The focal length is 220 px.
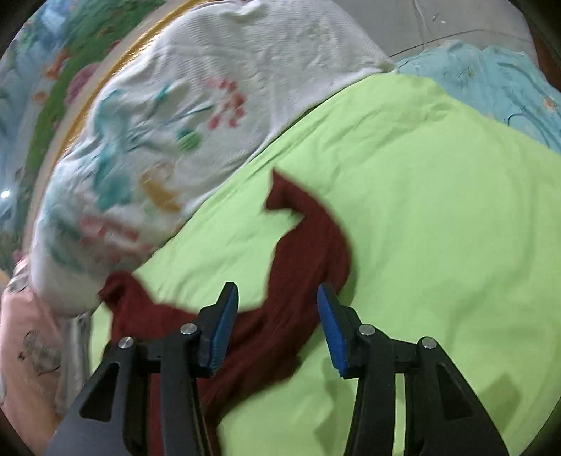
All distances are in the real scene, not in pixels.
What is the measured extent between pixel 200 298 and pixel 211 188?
278 millimetres

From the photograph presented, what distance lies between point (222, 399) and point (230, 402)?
11 mm

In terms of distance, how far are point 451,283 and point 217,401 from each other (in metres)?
0.268

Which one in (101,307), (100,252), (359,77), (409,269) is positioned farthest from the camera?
(101,307)

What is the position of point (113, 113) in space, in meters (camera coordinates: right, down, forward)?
(-0.427, -0.298, 0.375)

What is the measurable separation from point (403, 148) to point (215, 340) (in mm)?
309

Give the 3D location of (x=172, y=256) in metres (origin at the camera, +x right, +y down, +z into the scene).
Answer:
(-0.239, 0.063, 0.437)

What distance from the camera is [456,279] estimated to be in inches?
5.23

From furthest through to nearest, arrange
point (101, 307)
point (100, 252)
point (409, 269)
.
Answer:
point (101, 307), point (100, 252), point (409, 269)

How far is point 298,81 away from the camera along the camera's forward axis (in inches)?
17.82

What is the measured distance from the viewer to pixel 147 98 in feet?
1.267

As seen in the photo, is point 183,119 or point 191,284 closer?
point 191,284

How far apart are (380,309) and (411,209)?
110 millimetres

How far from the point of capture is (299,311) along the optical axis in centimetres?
19.8

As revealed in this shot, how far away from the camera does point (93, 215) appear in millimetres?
411

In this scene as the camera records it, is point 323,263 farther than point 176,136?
No

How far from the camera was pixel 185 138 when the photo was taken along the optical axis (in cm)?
44.9

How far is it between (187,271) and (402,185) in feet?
1.218

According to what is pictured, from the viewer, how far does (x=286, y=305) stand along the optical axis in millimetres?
208

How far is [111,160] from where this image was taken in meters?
0.407

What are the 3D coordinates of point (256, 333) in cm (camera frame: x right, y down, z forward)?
(-2.5, 11.2, 21.0)

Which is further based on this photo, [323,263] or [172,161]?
[172,161]

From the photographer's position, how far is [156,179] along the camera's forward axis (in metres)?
0.460
